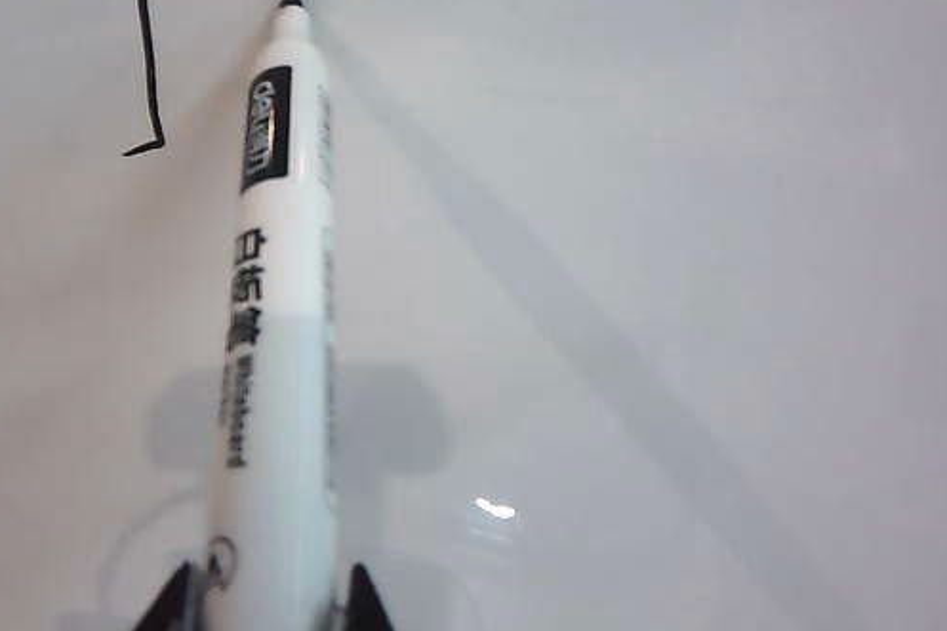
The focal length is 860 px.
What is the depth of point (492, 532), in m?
0.24
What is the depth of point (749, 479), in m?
0.21
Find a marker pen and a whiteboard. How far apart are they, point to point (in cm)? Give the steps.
Marker pen: pixel (271, 559), depth ≈ 9.2 cm
Whiteboard: pixel (608, 387), depth ≈ 20.4 cm
Offset in the image plane ≈ 6.8 cm
Depth offset = 20.4 - 9.2 = 11.2 cm
Total distance = √(offset in the image plane² + depth offset²) = √(6.8² + 11.2²) = 13.1 cm
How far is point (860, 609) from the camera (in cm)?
21.8
